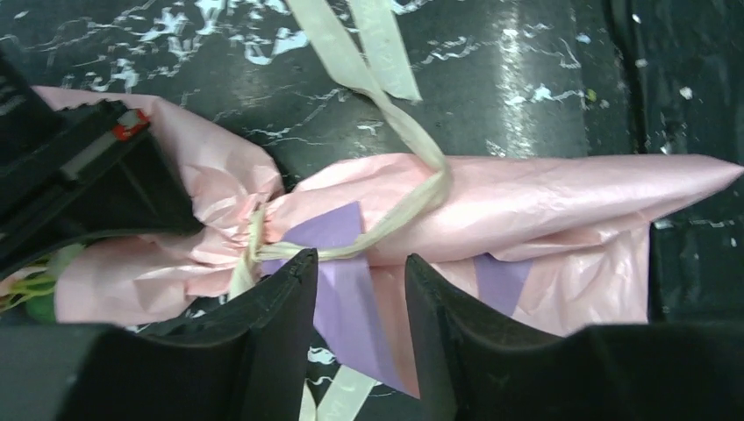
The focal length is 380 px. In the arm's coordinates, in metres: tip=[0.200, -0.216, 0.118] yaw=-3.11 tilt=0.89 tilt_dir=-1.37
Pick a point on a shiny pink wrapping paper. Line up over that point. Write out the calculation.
Shiny pink wrapping paper: at (561, 212)
Spot straight below the gripper: (370, 252)
Offset right in the image ≈ 0.083 m
Offset up in the image ≈ 0.018 m
Image right, in the arm's axes = (cos(yaw), sin(yaw)) = (cos(-3.11), sin(-3.11)) = (-1.000, -0.032)
Image up, in the arm's axes = (-sin(yaw), cos(yaw)) = (0.032, -1.000)
Move = offset right · image right + offset up · image up = 0.083 · (-1.000, -0.032) + 0.018 · (0.032, -1.000) = (-0.082, -0.021) m
Target = tip + move = (0.200, -0.216) + (-0.082, -0.021) = (0.118, -0.237) m
Distance to move = √((-0.082)² + (-0.021)²) = 0.085 m
Lined up to begin with (within 0.02 m)? 0.085 ≥ 0.02, so no
